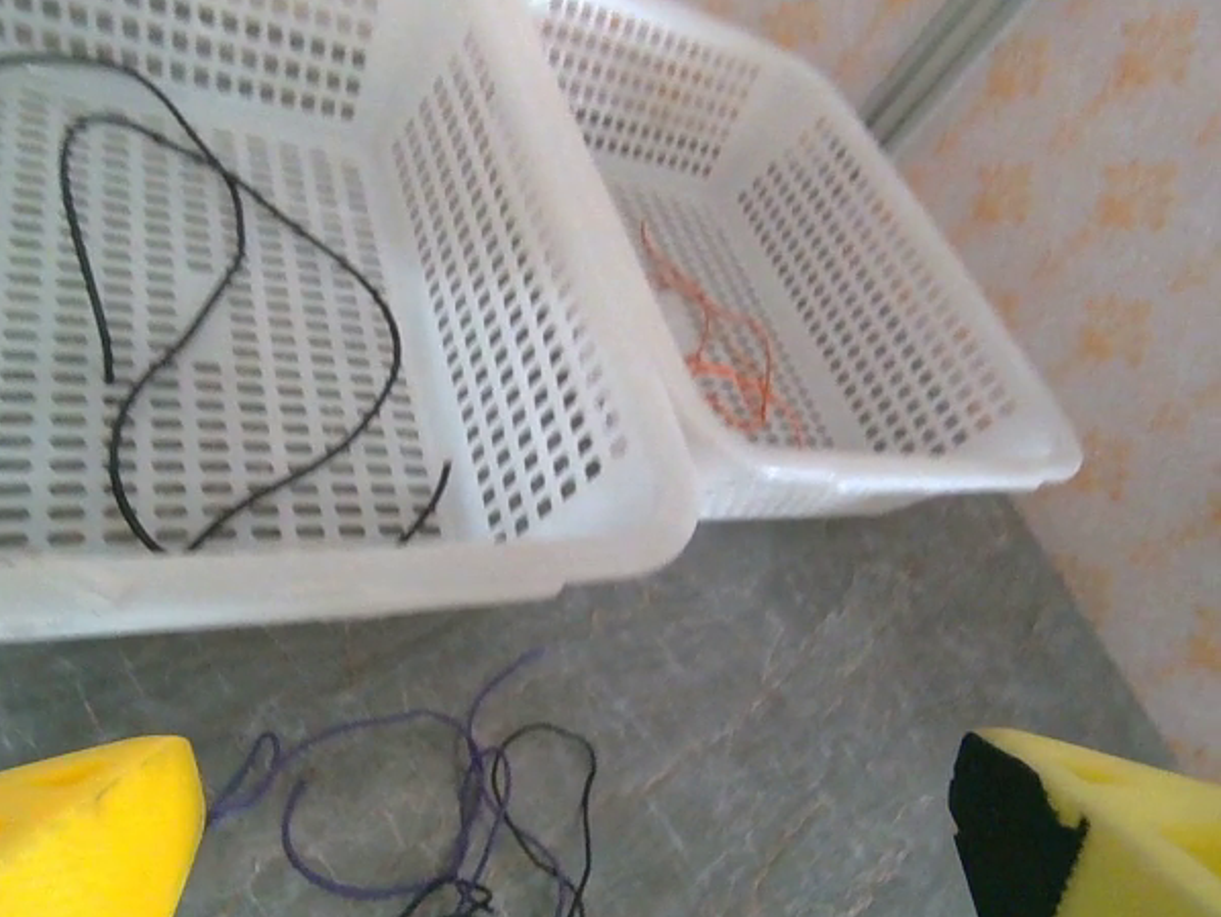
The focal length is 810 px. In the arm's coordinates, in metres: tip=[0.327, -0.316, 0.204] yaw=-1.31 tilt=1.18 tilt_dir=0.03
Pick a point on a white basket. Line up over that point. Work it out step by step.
White basket: at (399, 117)
Going straight down, the gripper lands: below the image
Offset right in the image ≈ -0.021 m
Offset up in the image ≈ 0.383 m
Image right, in the arm's axes = (cos(yaw), sin(yaw)) = (cos(-1.31), sin(-1.31)) = (0.258, -0.966)
Image up, in the arm's axes = (-sin(yaw), cos(yaw)) = (0.966, 0.258)
Move = offset right * image right + offset up * image up = -0.021 * (0.258, -0.966) + 0.383 * (0.966, 0.258) = (0.365, 0.119) m
New position = tip + move = (0.327, -0.316) + (0.365, 0.119) = (0.692, -0.197) m
Distance to move = sqrt(0.365^2 + 0.119^2) = 0.384 m
Lined up already (within 0.02 m)? 0.384 >= 0.02, so no
